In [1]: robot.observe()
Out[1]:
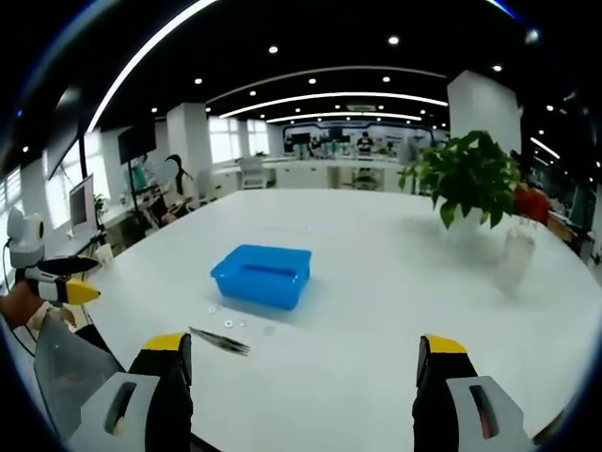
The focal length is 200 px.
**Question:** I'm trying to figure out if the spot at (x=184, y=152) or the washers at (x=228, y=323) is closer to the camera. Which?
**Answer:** The washers at (x=228, y=323).

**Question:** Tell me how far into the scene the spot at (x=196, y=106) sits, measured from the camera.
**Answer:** The camera is 10.7 feet from the spot at (x=196, y=106).

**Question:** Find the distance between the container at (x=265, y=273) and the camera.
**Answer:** The depth is 1.4 feet.

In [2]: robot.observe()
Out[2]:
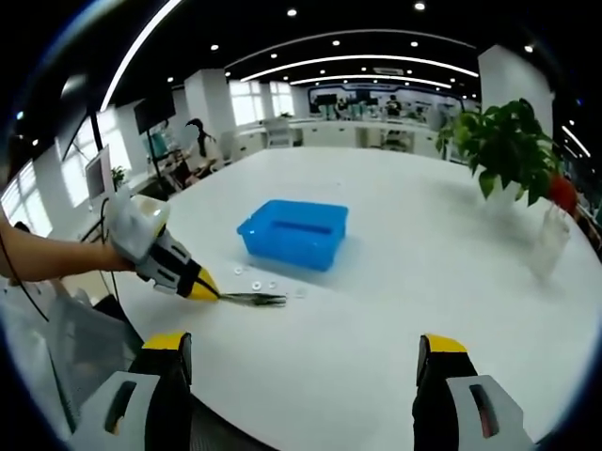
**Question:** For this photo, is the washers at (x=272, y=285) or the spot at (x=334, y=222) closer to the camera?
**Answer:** The washers at (x=272, y=285) sits closer.

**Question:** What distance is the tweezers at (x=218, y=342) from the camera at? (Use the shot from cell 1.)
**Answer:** It's 0.9 feet away.

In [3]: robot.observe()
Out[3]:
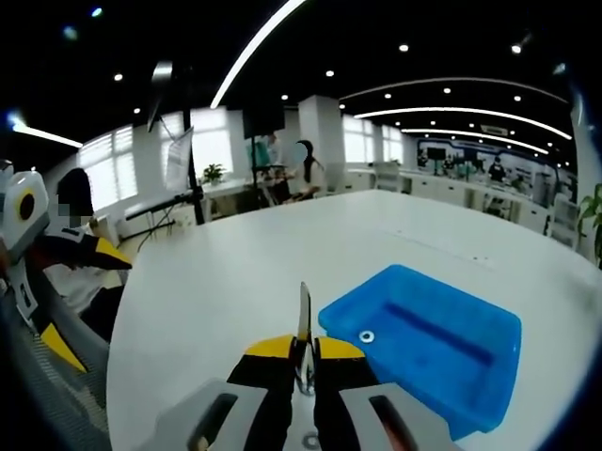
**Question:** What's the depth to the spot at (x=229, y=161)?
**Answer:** Close to 13.5 feet.

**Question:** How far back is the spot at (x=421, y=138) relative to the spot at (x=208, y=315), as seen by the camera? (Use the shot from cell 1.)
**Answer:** Just about 13.3 feet.

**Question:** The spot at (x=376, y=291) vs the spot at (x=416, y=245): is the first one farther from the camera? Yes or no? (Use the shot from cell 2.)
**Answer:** No.

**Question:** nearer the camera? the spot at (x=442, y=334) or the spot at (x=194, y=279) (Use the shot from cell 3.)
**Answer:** The spot at (x=442, y=334) is nearer.

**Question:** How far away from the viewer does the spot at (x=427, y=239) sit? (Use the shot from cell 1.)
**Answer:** Close to 1.7 feet.

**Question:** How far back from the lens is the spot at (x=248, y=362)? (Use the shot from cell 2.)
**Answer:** Around 0.6 feet.

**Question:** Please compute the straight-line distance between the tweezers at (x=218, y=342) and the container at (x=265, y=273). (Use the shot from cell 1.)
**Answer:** They're about 0.6 feet apart.

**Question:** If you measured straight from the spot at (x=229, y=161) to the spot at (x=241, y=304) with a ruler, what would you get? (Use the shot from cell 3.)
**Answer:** The distance is about 15.1 feet.

